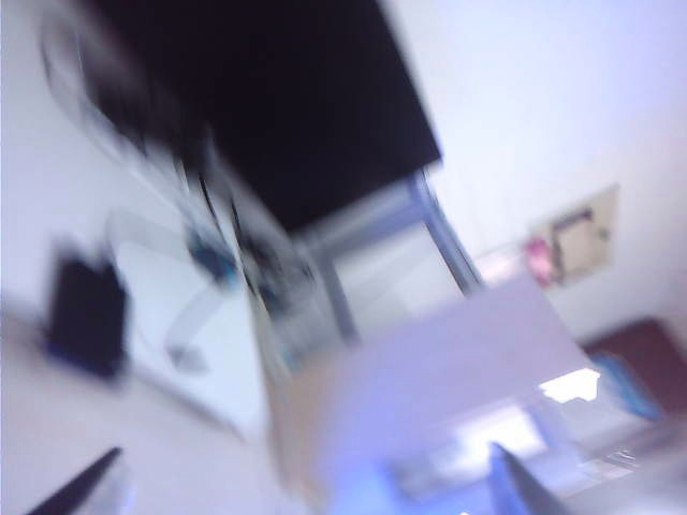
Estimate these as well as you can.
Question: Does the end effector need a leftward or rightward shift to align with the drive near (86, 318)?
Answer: left

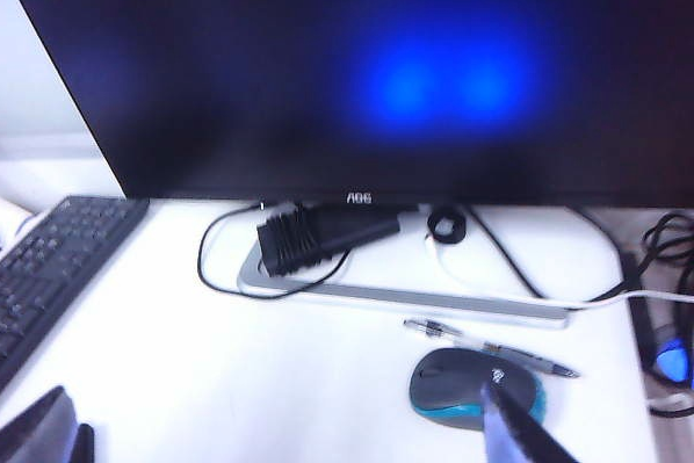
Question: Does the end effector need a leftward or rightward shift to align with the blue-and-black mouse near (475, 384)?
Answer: right

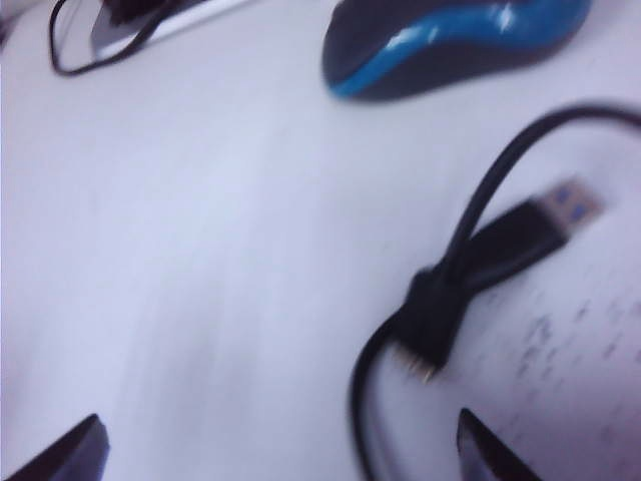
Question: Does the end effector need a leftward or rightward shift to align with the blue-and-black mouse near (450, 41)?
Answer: right

